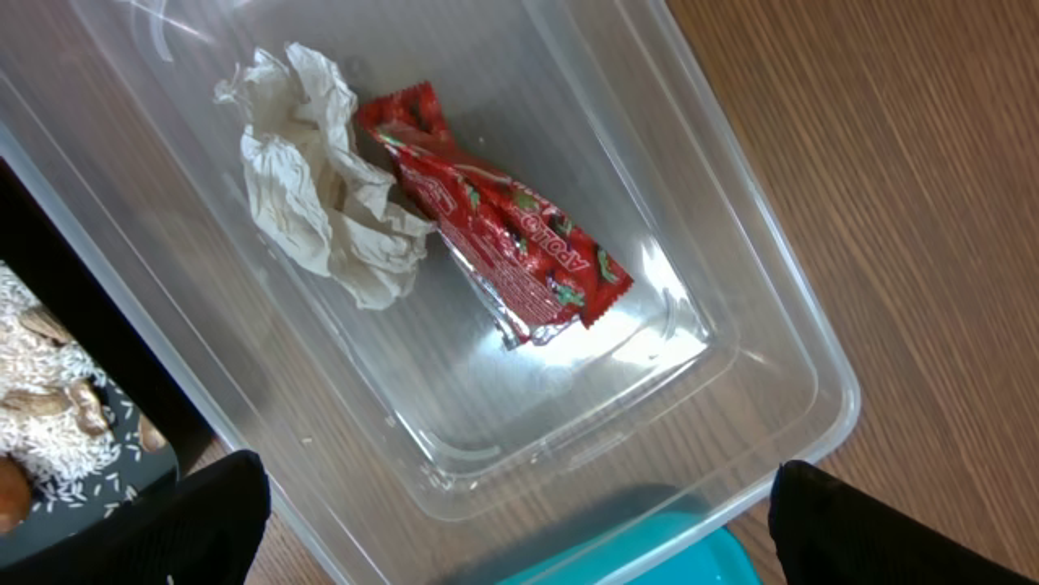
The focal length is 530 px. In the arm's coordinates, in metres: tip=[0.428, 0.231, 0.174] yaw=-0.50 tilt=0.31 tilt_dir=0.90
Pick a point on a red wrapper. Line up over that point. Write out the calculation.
Red wrapper: pixel (549, 278)
Spot straight below the gripper: (501, 318)
Offset right in the image ≈ 0.020 m
Offset up in the image ≈ 0.021 m
Image right, in the arm's axes = (cos(yaw), sin(yaw)) = (cos(-0.50), sin(-0.50)) = (0.878, -0.479)
Image up, in the arm's axes = (-sin(yaw), cos(yaw)) = (0.479, 0.878)
Move = offset right × image right + offset up × image up = 0.020 × (0.878, -0.479) + 0.021 × (0.479, 0.878) = (0.028, 0.009) m
Goal = tip + move = (0.428, 0.231) + (0.028, 0.009) = (0.456, 0.240) m
Length of the move = √(0.028² + 0.009²) = 0.029 m
Lined up before moving (within 0.02 m)? 0.029 ≥ 0.02, so no
